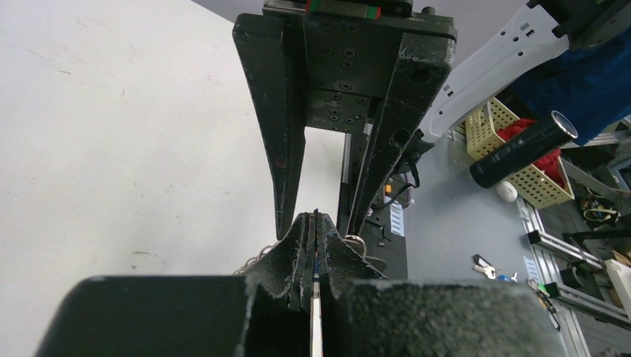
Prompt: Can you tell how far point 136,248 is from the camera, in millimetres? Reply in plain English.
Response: The depth of point 136,248 is 348 mm.

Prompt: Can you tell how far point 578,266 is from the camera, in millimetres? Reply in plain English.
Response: The depth of point 578,266 is 783 mm.

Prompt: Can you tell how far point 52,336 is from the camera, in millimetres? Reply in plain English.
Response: The depth of point 52,336 is 30 mm.

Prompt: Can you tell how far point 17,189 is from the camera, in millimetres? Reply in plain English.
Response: The depth of point 17,189 is 325 mm.

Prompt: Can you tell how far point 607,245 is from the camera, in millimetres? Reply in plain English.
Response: The depth of point 607,245 is 3234 mm.

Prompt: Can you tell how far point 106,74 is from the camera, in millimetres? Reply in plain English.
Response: The depth of point 106,74 is 443 mm.

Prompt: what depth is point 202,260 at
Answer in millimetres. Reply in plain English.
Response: From where the picture was taken, point 202,260 is about 374 mm away.

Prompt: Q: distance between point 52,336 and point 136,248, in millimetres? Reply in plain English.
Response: Point 52,336 and point 136,248 are 367 mm apart.

